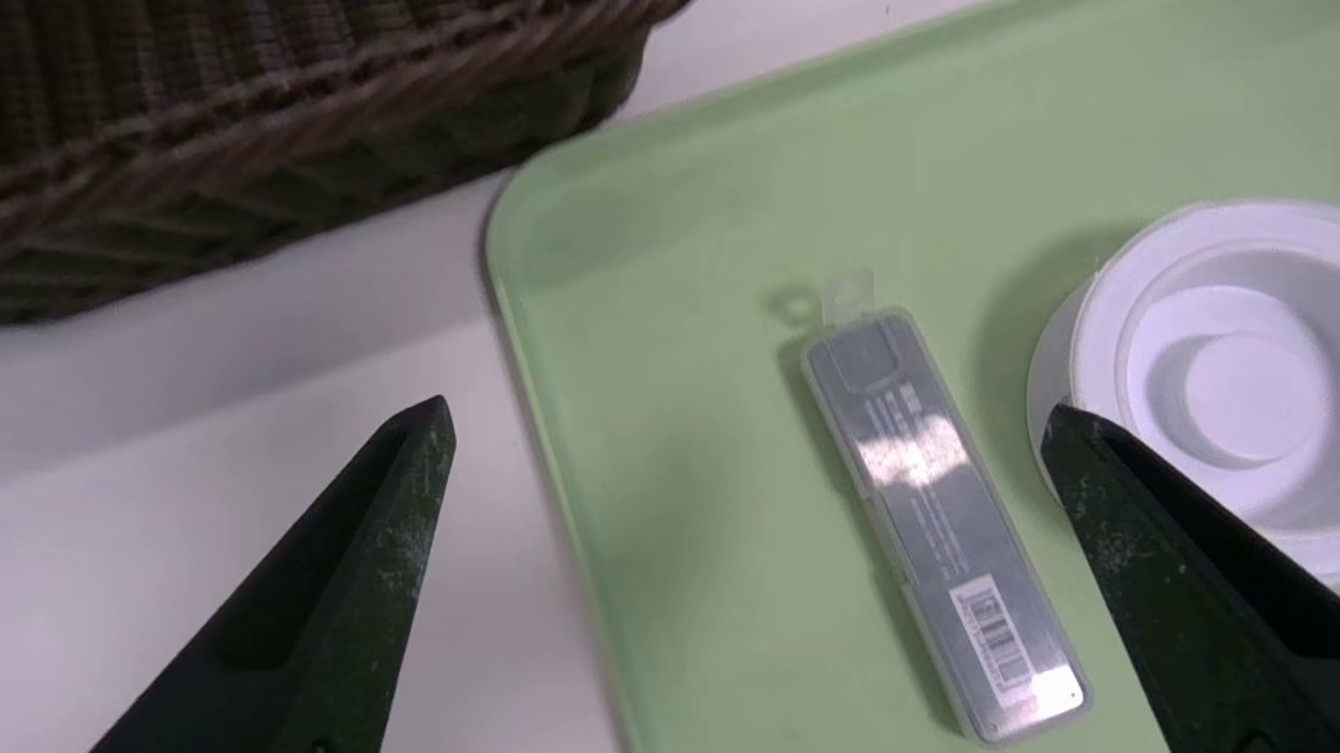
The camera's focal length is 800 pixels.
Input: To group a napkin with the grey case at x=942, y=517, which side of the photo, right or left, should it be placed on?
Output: right
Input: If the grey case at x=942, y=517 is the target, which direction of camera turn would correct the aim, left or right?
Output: right
